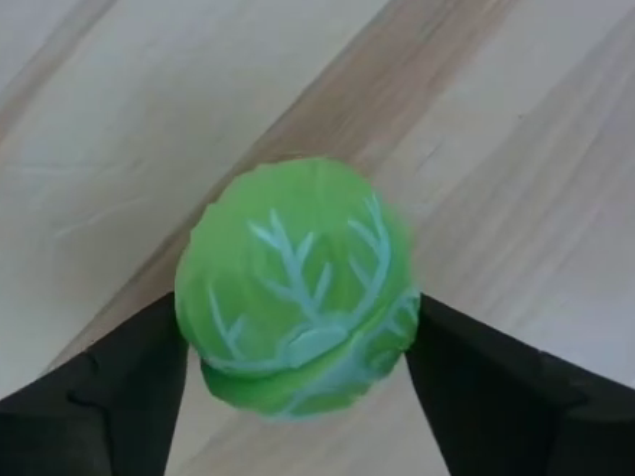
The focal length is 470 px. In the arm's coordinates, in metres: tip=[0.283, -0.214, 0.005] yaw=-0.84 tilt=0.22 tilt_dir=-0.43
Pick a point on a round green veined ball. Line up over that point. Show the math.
Round green veined ball: at (299, 294)
Where the gripper would land: (302, 318)
Error right in the image ≈ -0.009 m
Error up in the image ≈ 0.016 m
Image right, in the arm's axes = (cos(yaw), sin(yaw)) = (cos(-0.84), sin(-0.84)) = (0.667, -0.745)
Image up, in the arm's axes = (-sin(yaw), cos(yaw)) = (0.745, 0.667)
Move = error right × image right + error up × image up = -0.009 × (0.667, -0.745) + 0.016 × (0.745, 0.667) = (0.006, 0.017) m
Goal = tip + move = (0.283, -0.214) + (0.006, 0.017) = (0.289, -0.197) m
Distance to move = √(0.006² + 0.017²) = 0.018 m
Lined up to begin with (within 0.02 m)? 0.018 < 0.02, so yes
